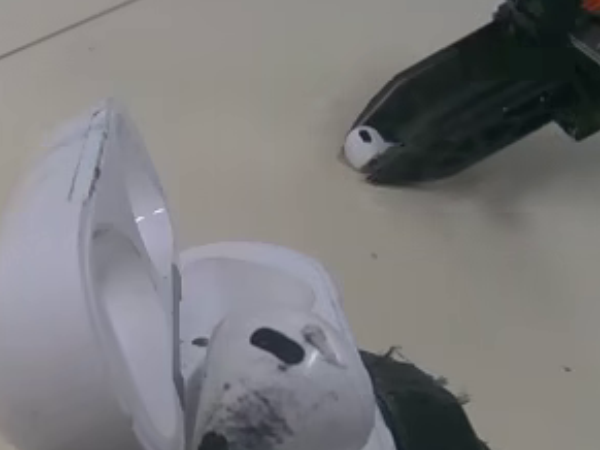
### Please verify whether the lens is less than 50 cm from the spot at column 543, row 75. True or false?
True.

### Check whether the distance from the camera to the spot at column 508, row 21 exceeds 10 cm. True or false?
True.

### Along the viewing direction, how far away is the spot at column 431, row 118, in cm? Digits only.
30.2

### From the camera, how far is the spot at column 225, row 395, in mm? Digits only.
65

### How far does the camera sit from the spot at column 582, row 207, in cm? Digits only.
32.9

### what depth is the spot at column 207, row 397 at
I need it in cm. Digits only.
6.6

